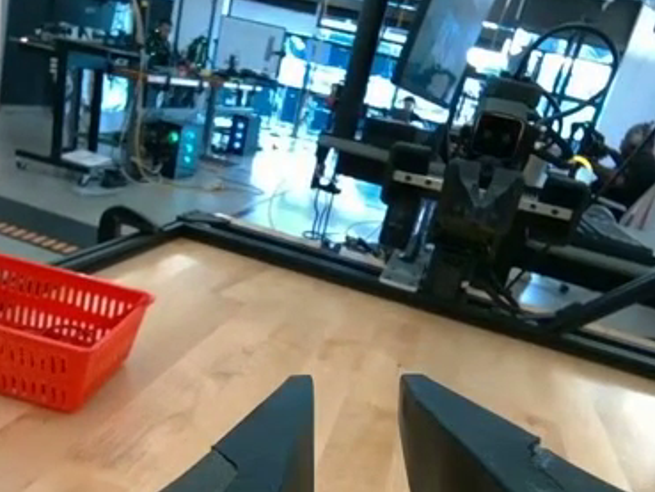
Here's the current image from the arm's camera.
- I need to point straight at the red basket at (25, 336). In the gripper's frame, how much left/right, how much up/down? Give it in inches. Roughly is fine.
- left by 7 in, down by 3 in
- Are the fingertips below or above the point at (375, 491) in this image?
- above
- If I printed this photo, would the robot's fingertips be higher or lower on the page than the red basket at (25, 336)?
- lower
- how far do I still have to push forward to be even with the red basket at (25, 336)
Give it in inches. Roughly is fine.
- around 9 in
